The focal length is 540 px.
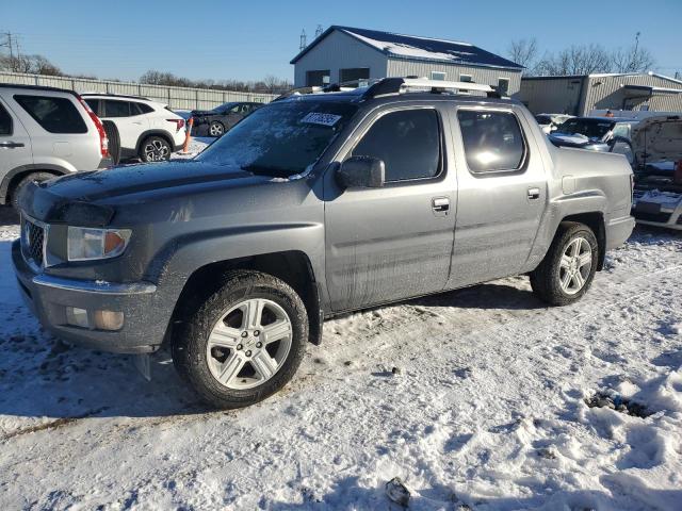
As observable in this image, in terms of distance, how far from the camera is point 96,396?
128 inches

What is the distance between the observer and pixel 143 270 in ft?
9.25

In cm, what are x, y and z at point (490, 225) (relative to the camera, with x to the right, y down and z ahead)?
(115, -23, 418)

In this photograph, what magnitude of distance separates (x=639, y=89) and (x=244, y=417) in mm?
39973

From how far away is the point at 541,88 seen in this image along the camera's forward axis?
37781 millimetres

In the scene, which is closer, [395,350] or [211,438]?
[211,438]

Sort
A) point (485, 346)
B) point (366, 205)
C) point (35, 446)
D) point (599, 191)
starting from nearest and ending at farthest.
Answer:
point (35, 446) → point (366, 205) → point (485, 346) → point (599, 191)

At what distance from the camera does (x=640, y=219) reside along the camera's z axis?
27.1 ft

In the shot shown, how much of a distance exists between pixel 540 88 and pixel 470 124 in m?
37.7

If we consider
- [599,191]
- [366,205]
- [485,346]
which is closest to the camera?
[366,205]

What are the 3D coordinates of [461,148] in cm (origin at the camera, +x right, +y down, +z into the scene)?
(89, -79, 401)

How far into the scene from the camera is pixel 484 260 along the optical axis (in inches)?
168

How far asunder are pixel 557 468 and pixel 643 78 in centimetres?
4396

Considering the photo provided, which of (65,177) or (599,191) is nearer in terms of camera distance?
(65,177)

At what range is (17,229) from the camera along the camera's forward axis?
23.0 feet

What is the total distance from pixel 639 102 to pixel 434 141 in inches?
1568

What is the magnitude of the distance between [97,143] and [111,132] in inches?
128

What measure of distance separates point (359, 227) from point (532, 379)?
153 centimetres

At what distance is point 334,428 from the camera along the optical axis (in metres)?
3.01

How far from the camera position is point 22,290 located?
327 centimetres

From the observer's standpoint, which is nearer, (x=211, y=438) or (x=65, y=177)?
(x=211, y=438)

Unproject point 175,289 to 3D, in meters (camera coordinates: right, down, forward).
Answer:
(-0.88, 0.18, 2.89)

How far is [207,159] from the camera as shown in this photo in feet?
13.3
